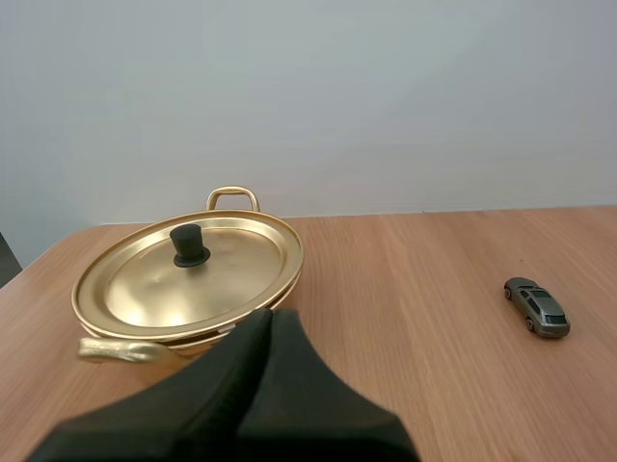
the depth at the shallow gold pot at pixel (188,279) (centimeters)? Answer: 26.3
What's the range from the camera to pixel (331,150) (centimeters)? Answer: 45.9
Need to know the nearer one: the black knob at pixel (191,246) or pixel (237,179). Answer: black knob at pixel (191,246)
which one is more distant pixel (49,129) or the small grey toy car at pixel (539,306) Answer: pixel (49,129)
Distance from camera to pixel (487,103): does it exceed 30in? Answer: no
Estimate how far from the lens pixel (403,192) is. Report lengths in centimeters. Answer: 48.5
